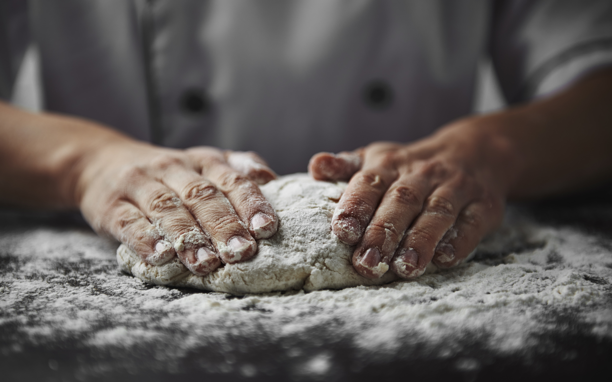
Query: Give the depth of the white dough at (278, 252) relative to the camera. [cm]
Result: approx. 39.4cm
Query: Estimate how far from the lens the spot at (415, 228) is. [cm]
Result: approx. 40.8cm
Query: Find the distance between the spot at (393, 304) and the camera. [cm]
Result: approx. 36.2cm
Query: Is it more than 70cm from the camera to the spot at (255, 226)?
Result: no
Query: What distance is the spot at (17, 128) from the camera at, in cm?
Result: approx. 56.2cm
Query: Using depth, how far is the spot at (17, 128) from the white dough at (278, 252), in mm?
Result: approx. 366mm
